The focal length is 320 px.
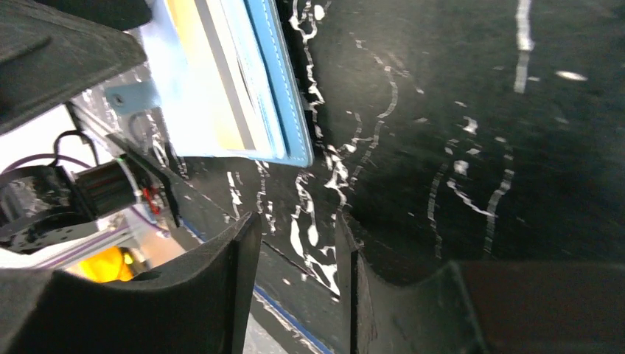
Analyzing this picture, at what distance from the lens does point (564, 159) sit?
8.0cm

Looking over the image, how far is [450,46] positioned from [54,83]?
6.38 inches

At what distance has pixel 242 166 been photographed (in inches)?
8.02

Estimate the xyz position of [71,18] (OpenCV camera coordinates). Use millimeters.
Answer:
(-101, -67, 131)

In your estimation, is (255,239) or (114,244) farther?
(114,244)

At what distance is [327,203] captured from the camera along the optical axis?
0.157 meters

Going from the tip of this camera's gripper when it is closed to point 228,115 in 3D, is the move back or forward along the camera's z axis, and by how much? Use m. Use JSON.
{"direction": "forward", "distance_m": 0.023}

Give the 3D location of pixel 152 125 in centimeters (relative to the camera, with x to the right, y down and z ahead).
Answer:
(-15.2, -5.1, 30.0)

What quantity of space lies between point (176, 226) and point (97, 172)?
0.111 metres

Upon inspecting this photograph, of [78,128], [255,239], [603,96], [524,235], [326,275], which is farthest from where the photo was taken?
[78,128]

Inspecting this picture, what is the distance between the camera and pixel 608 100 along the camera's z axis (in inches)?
2.75

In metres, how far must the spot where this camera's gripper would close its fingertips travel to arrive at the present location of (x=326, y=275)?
0.054

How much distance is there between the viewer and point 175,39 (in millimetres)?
185

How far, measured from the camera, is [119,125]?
396 mm

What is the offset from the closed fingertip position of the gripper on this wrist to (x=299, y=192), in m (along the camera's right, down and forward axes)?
(0.001, -0.011, 0.021)

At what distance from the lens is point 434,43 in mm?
91

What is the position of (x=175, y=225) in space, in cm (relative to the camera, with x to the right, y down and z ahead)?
(-16.5, 5.4, 38.1)

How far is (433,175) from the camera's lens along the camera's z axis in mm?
109

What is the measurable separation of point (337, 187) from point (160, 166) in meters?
0.260

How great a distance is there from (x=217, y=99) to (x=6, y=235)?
0.284 m

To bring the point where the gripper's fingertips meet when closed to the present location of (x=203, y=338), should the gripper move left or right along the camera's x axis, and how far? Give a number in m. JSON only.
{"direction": "left", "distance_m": 0.017}

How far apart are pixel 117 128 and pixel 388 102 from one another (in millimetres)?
407

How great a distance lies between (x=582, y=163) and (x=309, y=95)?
0.308 feet

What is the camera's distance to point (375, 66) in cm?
10.7

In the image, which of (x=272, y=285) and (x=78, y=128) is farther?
(x=78, y=128)

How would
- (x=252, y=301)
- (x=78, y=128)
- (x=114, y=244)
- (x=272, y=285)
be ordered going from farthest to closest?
(x=114, y=244), (x=78, y=128), (x=252, y=301), (x=272, y=285)
